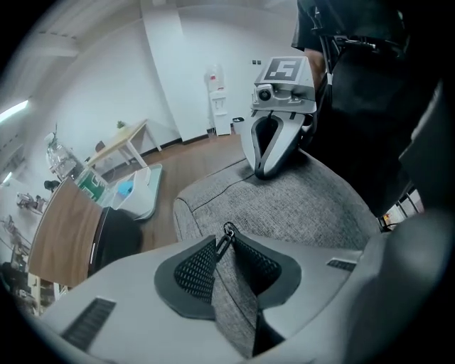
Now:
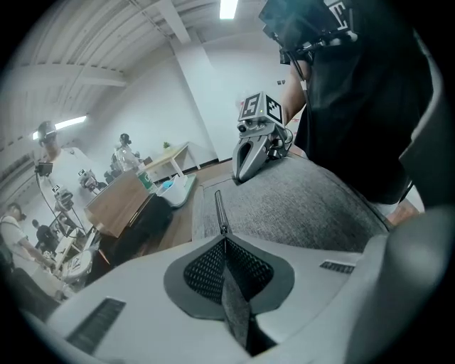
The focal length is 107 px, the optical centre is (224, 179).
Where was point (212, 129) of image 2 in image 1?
[175, 104]
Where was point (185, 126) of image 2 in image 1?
[143, 102]
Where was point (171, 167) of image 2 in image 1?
[127, 151]
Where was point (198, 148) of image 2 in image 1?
[158, 127]
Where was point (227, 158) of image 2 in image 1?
[193, 137]
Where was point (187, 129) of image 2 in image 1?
[145, 104]
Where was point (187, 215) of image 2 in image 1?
[161, 228]
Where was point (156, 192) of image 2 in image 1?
[111, 202]
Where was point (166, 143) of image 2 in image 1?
[120, 123]
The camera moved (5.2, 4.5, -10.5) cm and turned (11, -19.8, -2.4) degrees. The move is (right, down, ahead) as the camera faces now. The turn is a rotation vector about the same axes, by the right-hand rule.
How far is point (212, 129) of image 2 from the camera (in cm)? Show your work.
Same point in image 1: (175, 104)
Lens distortion: too large to triangulate
Estimated depth ≈ 205.0 cm
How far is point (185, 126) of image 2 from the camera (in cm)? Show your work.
Same point in image 1: (143, 102)
Lens distortion: too large to triangulate
Estimated depth ≈ 217.8 cm
